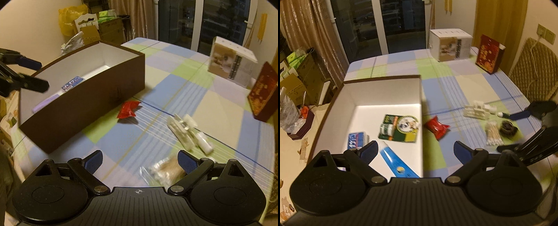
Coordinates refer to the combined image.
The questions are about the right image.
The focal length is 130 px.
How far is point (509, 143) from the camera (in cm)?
31.5
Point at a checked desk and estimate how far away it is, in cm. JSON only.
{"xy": [453, 83], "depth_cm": 49.7}
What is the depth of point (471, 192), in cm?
4.6
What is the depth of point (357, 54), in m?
2.338
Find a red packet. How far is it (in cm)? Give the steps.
Position in the image: (437, 127)
Endpoints: (430, 118), (445, 134)
Span in pixels = √((445 − 430)² + (134 − 118)²) = 22 px
True span ≈ 6.0 cm
Depth = focal length × true span ÷ span in pixels = 130 × 6.0 ÷ 22 = 35.5 cm
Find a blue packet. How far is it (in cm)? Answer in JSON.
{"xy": [357, 141], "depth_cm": 32.1}
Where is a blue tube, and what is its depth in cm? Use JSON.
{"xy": [396, 163], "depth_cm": 29.6}
